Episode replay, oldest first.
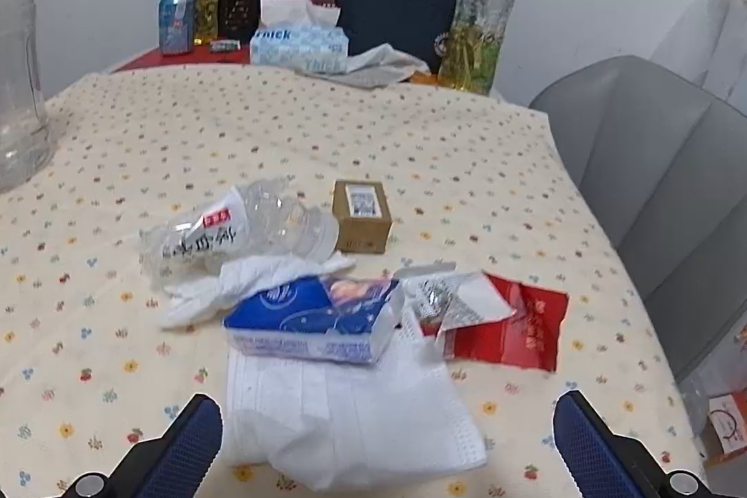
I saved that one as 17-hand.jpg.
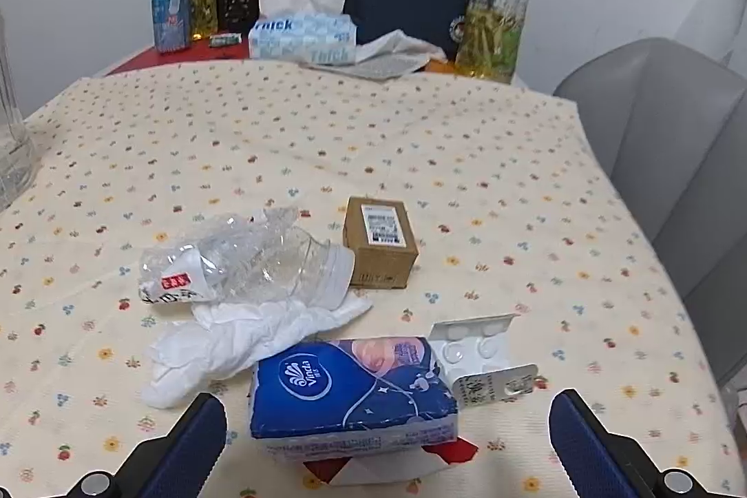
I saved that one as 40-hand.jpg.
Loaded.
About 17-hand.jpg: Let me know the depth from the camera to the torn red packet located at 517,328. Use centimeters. 21.4 centimetres
